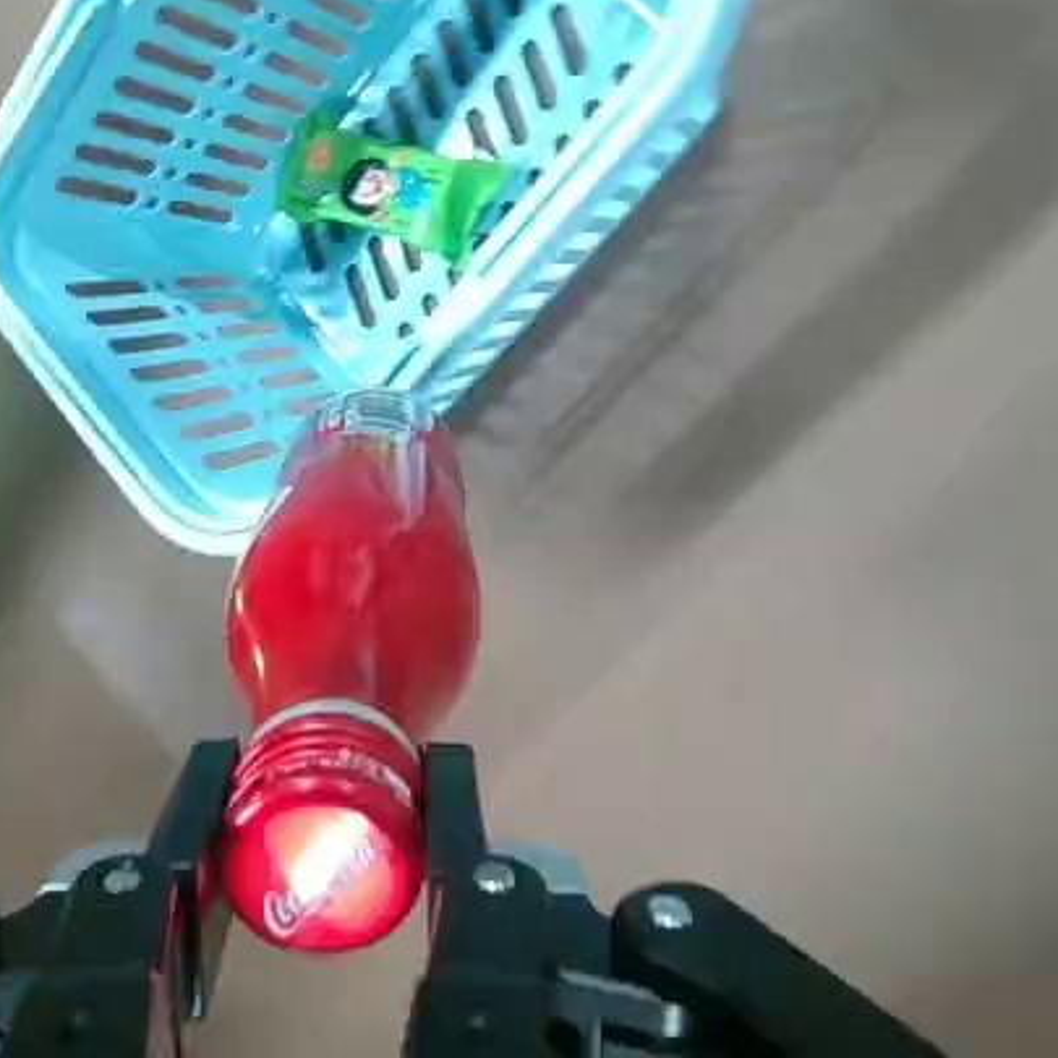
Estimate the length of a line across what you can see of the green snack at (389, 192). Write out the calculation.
Real size ≈ 4.5 cm
Edges: (378, 232), (403, 146)
Apparent size = √((403 − 378)² + (232 − 146)²) = 90 px
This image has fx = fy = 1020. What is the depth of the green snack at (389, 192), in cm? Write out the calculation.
Depth = focal length × real size / apparent size = 1020 × 4.5 / 90 = 51.0 cm
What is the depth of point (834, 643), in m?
0.47
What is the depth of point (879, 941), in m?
0.48
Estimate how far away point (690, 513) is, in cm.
50.1
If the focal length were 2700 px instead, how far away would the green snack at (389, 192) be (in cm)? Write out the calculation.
Depth = focal length × real size / apparent size = 2700 × 4.5 / 90 = 135.0 cm
